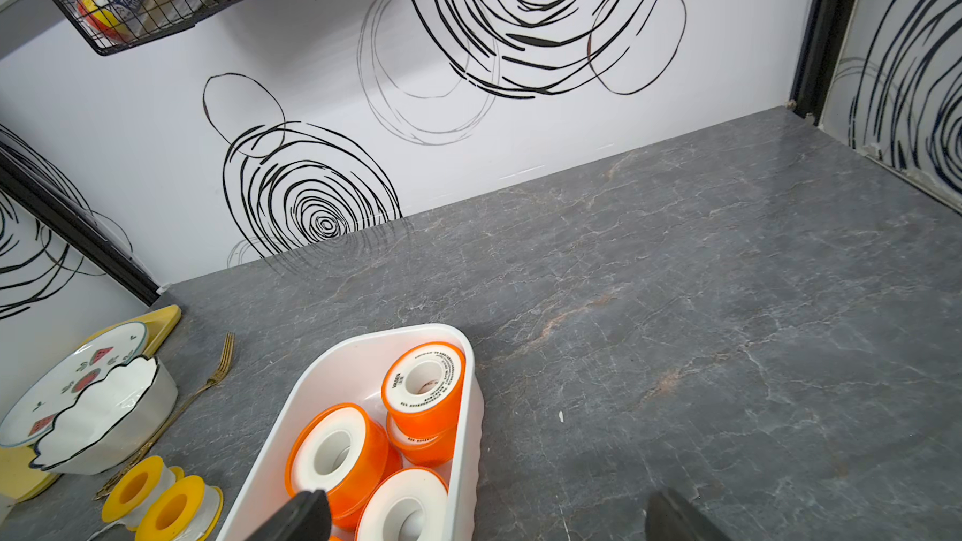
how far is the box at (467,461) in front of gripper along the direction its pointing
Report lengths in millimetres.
approx. 100 mm
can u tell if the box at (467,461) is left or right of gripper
left
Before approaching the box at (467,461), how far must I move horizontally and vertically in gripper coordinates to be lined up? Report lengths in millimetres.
left by 14 mm, down by 99 mm
